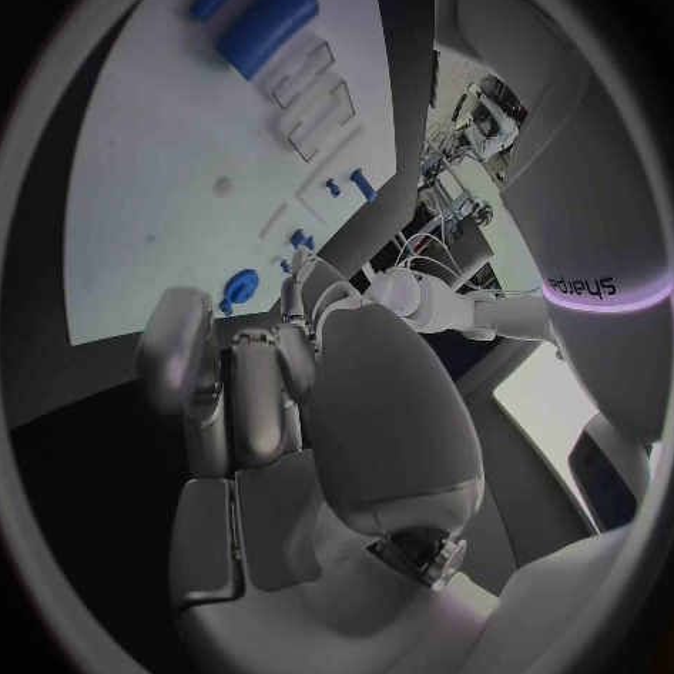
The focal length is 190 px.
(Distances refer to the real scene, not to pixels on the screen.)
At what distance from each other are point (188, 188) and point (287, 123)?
9.4cm

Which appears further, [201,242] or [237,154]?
[201,242]

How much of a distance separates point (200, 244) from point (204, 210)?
0.037m

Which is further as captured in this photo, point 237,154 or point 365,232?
point 365,232

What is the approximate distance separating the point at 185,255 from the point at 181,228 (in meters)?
0.034

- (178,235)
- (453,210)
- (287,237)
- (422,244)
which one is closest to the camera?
(178,235)

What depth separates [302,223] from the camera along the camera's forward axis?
0.269m

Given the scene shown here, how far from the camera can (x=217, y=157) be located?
0.110 m

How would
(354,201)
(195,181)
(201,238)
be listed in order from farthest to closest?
(354,201) > (201,238) > (195,181)

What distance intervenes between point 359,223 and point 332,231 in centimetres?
9.3

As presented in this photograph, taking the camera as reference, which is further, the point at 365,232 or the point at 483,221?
the point at 483,221

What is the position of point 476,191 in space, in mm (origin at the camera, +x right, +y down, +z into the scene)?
(2136, -1761, 2143)

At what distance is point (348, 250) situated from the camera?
488 millimetres

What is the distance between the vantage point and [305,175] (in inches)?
7.95

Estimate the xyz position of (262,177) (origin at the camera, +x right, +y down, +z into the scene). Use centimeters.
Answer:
(-7.7, -13.3, 16.4)

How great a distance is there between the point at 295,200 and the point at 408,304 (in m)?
0.263

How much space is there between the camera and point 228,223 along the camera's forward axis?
0.174 metres

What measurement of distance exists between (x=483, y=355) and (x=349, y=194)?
2.888 m

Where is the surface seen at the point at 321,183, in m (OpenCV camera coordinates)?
(-0.020, -0.162, 0.221)

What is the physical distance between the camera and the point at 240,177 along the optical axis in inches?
5.65

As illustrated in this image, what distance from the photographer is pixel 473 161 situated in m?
1.995

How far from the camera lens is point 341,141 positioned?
18.7 cm

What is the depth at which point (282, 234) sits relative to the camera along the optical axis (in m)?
0.258
